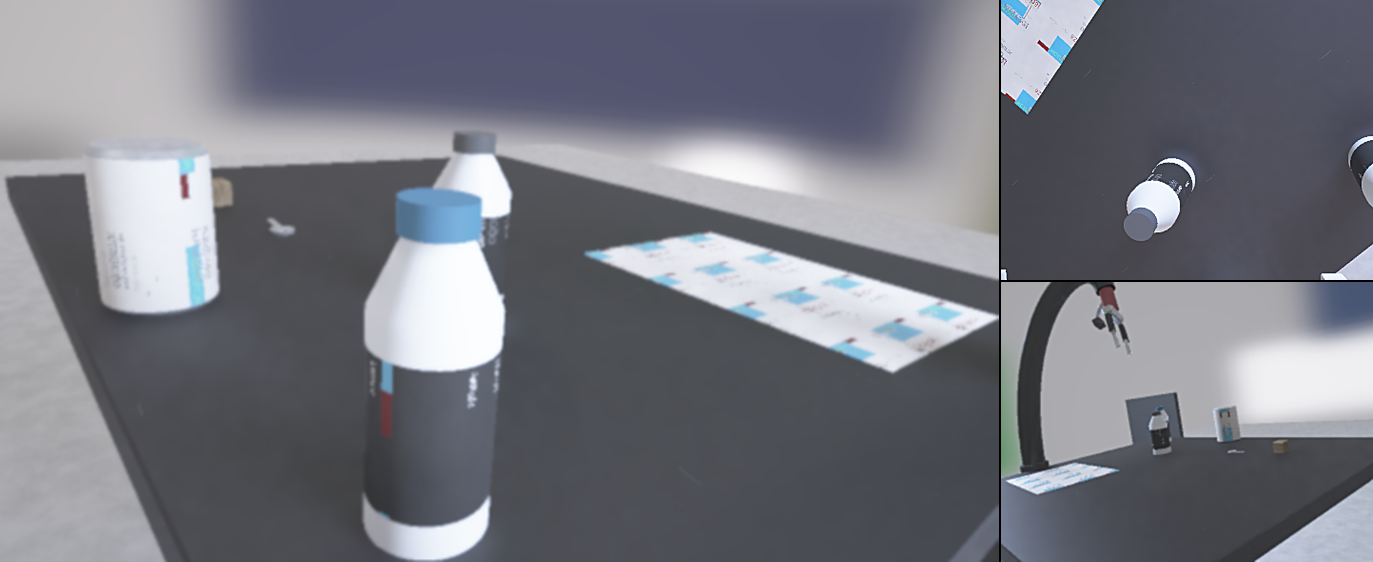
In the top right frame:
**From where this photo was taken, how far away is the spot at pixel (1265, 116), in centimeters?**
Close to 43.9 centimeters.

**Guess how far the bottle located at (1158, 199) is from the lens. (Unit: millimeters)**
Maybe 383 millimeters.

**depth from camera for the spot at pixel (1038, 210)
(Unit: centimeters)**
Looks like 54.7 centimeters.

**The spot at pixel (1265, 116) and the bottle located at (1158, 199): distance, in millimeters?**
roughly 158 millimeters

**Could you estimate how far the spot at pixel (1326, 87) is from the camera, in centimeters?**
41.5 centimeters or so.

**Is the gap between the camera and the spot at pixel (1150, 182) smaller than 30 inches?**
yes

